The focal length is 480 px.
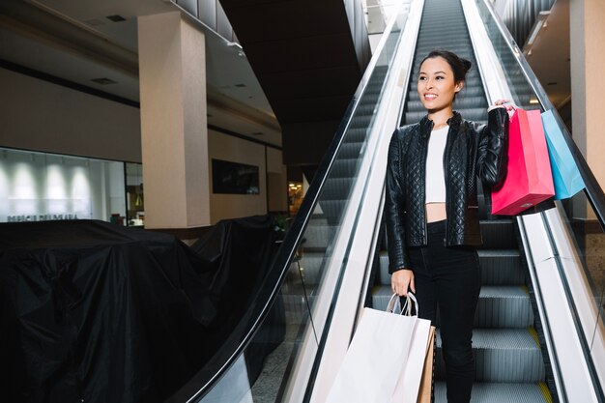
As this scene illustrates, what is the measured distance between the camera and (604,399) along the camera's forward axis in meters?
2.06

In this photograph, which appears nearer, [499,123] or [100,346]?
[499,123]

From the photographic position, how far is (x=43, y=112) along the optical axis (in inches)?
360

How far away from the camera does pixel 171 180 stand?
7.22 m

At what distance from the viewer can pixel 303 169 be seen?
11375 mm

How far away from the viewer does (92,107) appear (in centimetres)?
1048

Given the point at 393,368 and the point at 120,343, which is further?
the point at 120,343

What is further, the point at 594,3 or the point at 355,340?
the point at 594,3

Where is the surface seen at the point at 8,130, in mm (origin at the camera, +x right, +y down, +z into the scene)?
(-5203, -1247, 8484)

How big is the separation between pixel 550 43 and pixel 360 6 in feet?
12.5

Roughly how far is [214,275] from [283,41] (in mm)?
4395

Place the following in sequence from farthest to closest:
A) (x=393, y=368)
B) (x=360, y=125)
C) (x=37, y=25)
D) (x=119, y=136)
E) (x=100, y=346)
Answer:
(x=119, y=136) > (x=37, y=25) > (x=360, y=125) > (x=100, y=346) > (x=393, y=368)

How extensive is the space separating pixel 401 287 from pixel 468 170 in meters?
0.55

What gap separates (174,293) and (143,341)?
2.13 ft

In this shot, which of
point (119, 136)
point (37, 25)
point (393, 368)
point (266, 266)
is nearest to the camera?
point (393, 368)

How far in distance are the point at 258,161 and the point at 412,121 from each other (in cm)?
1450

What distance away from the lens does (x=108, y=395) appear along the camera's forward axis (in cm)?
327

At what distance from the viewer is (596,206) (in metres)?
2.05

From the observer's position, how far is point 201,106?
7715mm

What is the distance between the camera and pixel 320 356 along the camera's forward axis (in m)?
2.44

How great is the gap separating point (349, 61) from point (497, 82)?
3.75 m

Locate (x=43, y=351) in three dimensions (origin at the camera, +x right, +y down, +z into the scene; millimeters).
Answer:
(-1709, 990, 3172)

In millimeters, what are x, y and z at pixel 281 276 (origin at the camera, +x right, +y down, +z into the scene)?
(-88, 319, 2031)
